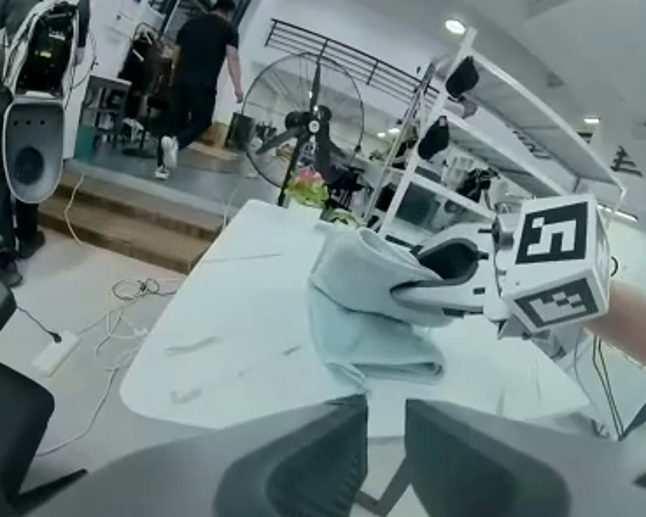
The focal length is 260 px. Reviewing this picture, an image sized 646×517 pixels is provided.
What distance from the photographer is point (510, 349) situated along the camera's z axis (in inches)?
16.50

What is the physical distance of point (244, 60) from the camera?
562.3 cm

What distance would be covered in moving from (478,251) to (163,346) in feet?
1.000

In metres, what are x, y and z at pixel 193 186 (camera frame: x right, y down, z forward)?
(-1.171, -0.640, 2.336)

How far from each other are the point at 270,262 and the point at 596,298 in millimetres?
434

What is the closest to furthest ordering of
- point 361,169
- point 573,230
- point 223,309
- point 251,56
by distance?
point 573,230 < point 223,309 < point 361,169 < point 251,56

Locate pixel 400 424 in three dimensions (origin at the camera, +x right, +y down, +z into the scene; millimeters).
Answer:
(67, 159, 217)

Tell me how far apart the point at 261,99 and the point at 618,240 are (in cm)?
682.1

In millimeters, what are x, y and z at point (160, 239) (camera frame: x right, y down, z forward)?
(-1088, -134, 1711)

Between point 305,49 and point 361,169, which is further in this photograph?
point 305,49

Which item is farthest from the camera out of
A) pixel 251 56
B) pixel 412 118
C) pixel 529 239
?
pixel 251 56

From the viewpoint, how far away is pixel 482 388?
0.966 feet

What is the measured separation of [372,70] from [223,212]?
21.092 ft

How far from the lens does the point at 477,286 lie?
0.662ft

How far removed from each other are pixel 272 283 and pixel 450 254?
254 mm

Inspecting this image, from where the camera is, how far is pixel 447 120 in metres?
1.325

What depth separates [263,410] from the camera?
0.662 ft

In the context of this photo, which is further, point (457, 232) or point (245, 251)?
point (245, 251)

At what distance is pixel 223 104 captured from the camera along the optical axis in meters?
5.818

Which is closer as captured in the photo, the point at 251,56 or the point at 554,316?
the point at 554,316

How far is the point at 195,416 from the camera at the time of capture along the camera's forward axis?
0.179 meters

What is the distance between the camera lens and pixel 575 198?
0.136 meters

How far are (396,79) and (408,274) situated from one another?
783.7 centimetres
